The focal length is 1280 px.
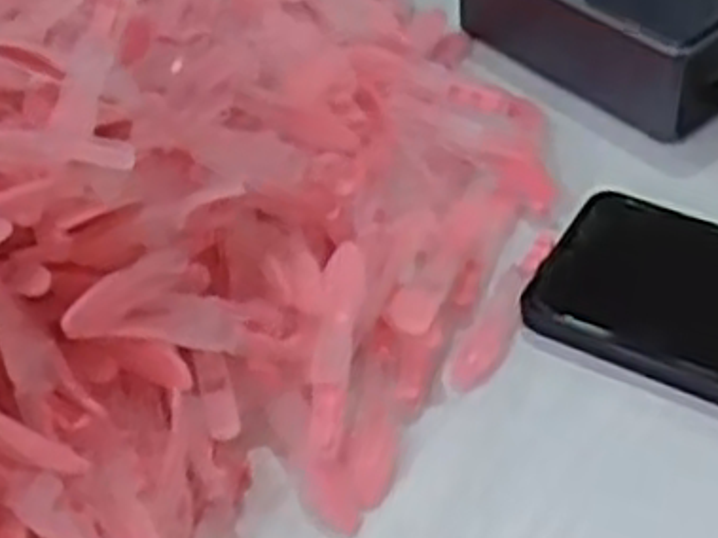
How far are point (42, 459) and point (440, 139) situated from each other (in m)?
0.21

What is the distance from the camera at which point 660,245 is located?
1.593 feet

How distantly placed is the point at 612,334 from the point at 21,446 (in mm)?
203

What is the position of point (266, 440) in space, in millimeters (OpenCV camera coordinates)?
(-32, 58, 437)

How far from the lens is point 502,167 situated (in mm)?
514

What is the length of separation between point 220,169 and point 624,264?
0.15 m

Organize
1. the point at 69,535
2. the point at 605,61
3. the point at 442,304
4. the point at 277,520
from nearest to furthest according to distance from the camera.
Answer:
the point at 69,535
the point at 277,520
the point at 442,304
the point at 605,61

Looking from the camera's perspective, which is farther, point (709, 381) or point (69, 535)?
point (709, 381)

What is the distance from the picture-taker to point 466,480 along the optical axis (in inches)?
16.94

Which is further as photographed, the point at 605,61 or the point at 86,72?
the point at 605,61

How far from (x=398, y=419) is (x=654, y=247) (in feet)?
0.40

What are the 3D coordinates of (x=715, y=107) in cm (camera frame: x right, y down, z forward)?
(15.0, -6.8, 54.1)

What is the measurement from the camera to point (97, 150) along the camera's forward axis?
1.341ft

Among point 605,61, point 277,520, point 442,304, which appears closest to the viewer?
point 277,520

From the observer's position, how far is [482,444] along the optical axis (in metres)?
0.44

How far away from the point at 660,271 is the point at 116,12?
0.714 feet

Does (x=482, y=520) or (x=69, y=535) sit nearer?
(x=69, y=535)

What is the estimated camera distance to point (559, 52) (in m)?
0.56

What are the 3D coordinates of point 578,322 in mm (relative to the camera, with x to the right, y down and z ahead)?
(78, 19, 455)

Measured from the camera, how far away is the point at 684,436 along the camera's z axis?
17.28 inches

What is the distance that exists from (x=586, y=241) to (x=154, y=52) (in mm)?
186

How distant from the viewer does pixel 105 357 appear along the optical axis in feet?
1.39

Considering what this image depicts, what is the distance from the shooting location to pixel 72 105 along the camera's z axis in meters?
0.43
